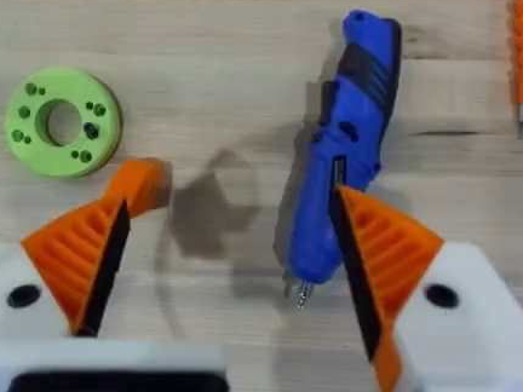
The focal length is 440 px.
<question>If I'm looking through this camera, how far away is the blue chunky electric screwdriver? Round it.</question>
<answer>Somewhere near 13 inches.</answer>
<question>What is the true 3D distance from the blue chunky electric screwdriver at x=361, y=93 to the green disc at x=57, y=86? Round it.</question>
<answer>Somewhere around 9 inches.</answer>
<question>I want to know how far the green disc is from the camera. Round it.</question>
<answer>14 inches or so.</answer>
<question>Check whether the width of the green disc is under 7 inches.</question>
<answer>yes</answer>
